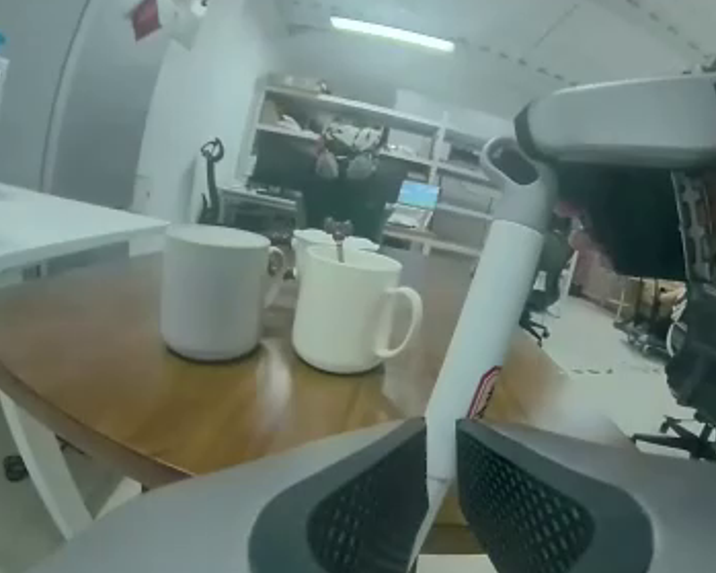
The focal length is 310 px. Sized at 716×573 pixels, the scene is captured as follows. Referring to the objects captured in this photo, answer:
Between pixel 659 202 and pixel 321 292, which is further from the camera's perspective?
pixel 321 292

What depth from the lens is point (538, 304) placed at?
2.565 m

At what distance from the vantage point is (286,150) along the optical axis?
3.228 metres

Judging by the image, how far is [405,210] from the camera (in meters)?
2.728

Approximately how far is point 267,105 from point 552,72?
3.460m

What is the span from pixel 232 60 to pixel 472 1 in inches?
88.29

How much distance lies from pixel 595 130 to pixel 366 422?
225 millimetres

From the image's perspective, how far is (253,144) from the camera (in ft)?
10.712

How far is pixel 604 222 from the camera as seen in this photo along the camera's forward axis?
0.368 ft

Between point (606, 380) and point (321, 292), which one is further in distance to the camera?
point (606, 380)

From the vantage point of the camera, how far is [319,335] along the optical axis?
254mm

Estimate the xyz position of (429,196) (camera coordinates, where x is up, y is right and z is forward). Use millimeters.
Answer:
(833, 637, 2708)

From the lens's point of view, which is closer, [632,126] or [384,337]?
[632,126]

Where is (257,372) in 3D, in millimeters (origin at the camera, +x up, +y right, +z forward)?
(-70, -83, 256)

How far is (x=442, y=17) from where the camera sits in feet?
8.216

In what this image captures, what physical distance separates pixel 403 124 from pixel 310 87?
1.118 metres

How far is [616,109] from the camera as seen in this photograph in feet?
0.232
